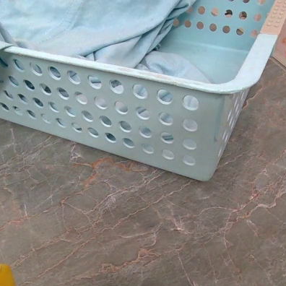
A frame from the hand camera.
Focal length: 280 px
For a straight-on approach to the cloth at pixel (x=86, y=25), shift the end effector 6.6 centimeters to the left and 8.1 centimeters up.
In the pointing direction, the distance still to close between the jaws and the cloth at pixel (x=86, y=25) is 24.2 centimeters.
